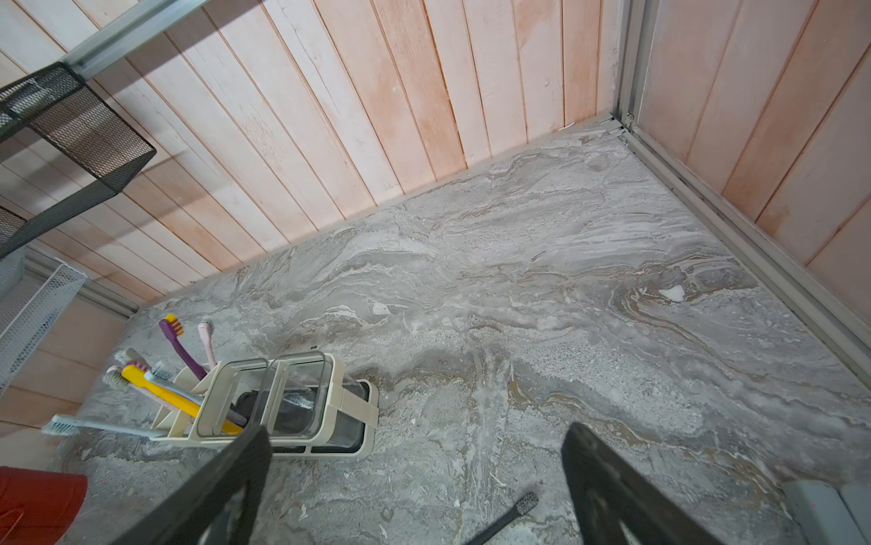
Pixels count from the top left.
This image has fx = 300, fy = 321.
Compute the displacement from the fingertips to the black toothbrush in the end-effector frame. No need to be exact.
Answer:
right: 10 cm / down: 21 cm / forward: 10 cm
